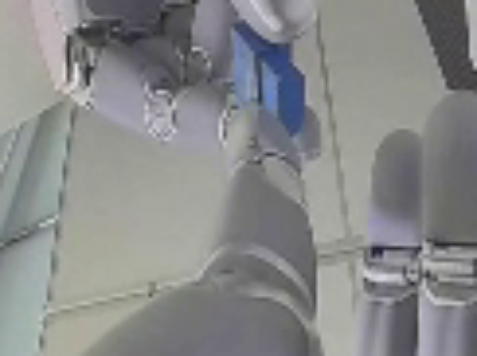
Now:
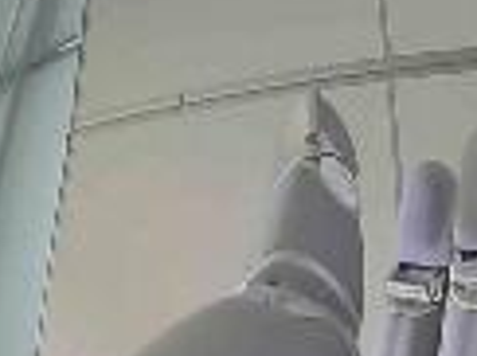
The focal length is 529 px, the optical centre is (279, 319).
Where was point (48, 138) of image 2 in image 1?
[23, 318]
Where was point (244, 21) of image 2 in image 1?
[210, 214]
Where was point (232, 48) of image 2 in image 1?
[199, 241]
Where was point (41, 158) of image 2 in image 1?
[16, 337]
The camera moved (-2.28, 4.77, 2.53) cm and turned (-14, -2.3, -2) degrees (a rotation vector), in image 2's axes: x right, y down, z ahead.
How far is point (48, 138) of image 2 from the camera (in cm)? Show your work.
Same point in image 1: (23, 318)
Lens distortion: too large to triangulate
Depth by eye: about 183.5 cm
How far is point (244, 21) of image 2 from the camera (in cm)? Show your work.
Same point in image 1: (210, 214)
Lens distortion: too large to triangulate
Depth by eye: about 118.9 cm
